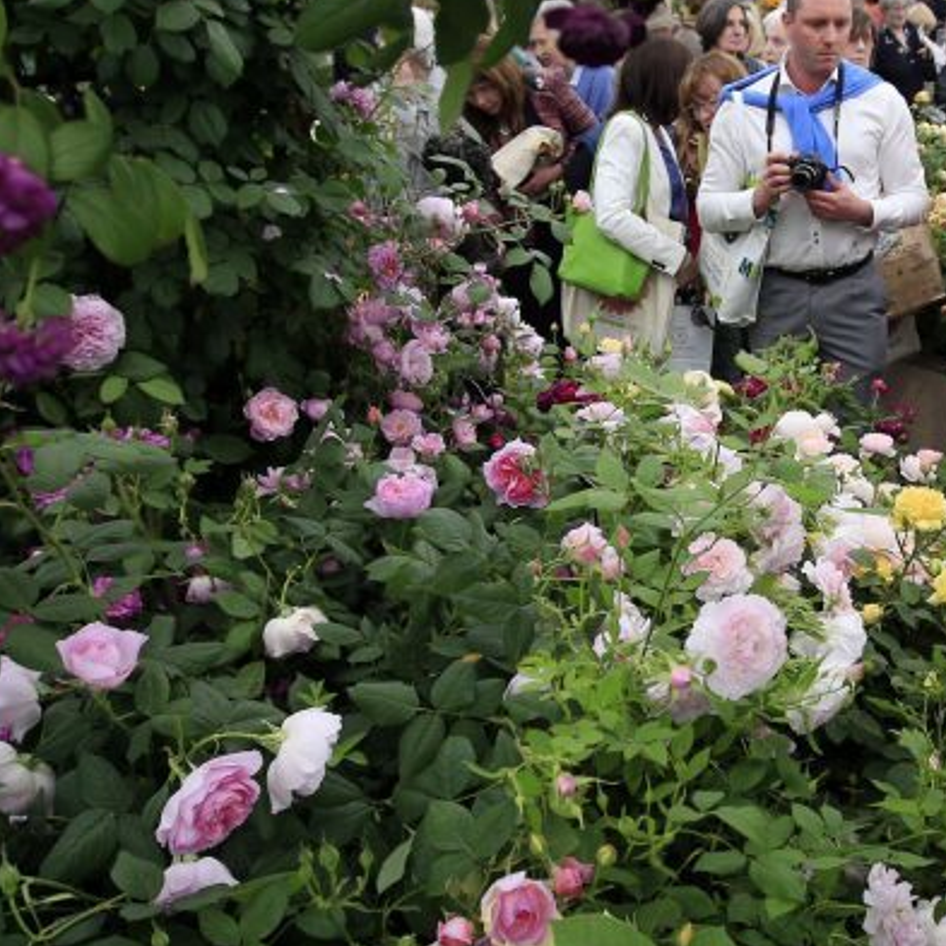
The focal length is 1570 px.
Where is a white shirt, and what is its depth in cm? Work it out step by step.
Pixel: (858, 157)
Edge pixels: (704, 184), (923, 169)
Apparent size = sqrt((923 - 704)^2 + (184 - 169)^2) = 220 px
Actual size ≈ 57.1 cm
Distance = focal length * actual size / apparent size = 1570 * 57.1 / 220 = 407.5 cm
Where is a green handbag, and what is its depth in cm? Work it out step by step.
Pixel: (605, 253)
Edge pixels: (593, 292), (646, 128)
Apparent size = sqrt((646 - 593)^2 + (292 - 128)^2) = 172 px
Actual size ≈ 44.4 cm
Distance = focal length * actual size / apparent size = 1570 * 44.4 / 172 = 405.3 cm
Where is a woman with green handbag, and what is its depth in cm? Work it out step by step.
Pixel: (634, 217)
Edge pixels: (627, 347), (651, 42)
Apparent size = sqrt((651 - 627)^2 + (347 - 42)^2) = 306 px
Actual size ≈ 80.1 cm
Distance = focal length * actual size / apparent size = 1570 * 80.1 / 306 = 411.0 cm
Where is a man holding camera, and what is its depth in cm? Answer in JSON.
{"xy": [819, 181], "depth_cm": 399.0}
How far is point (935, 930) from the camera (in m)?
1.776
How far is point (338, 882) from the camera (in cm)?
173.4
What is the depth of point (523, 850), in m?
1.751
